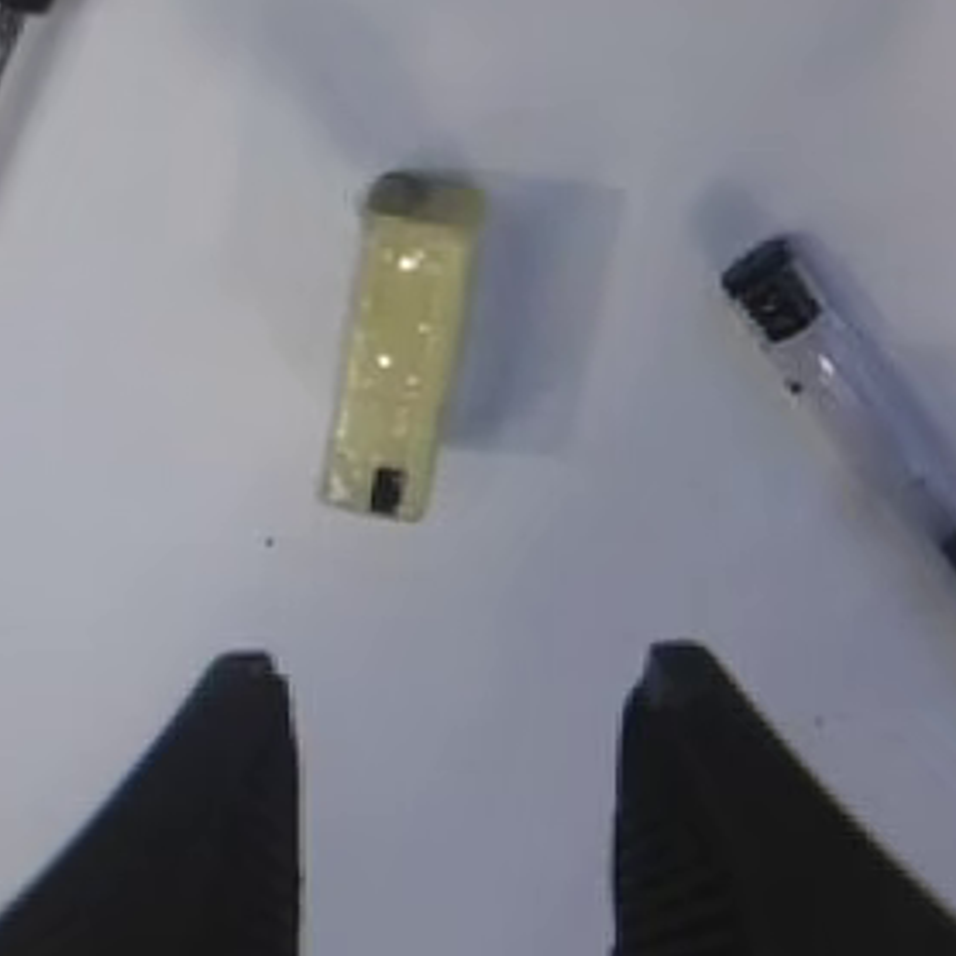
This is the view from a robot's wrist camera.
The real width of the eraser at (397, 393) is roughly 12 millimeters.
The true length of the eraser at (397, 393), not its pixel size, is 36 millimeters.
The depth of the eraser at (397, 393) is 171 millimeters.
